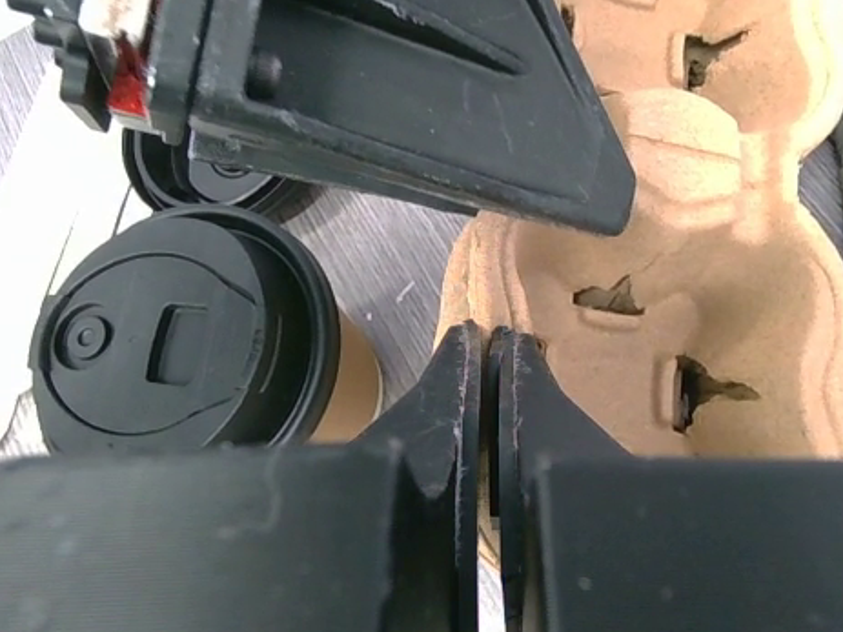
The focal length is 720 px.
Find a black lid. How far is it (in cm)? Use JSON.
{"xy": [192, 334], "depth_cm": 18.8}
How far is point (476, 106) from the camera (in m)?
0.119
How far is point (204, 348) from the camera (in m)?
0.185
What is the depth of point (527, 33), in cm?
12.2
